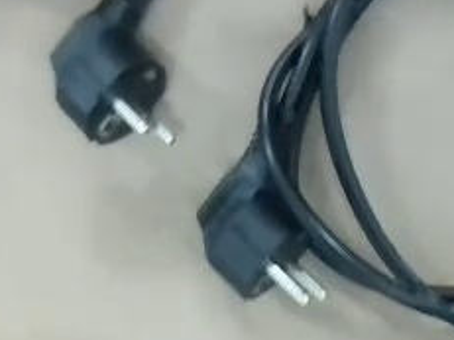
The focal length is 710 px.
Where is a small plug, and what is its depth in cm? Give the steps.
Pixel: (252, 238)
Edge pixels: (209, 262), (292, 218)
Apparent size = √((292 - 209)² + (262 - 218)²) = 94 px
True size ≈ 3.4 cm
Distance = focal length · true size / apparent size = 710 · 3.4 / 94 = 25.7 cm
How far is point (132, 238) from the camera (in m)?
0.27
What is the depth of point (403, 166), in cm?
27.0
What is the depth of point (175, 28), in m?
0.26
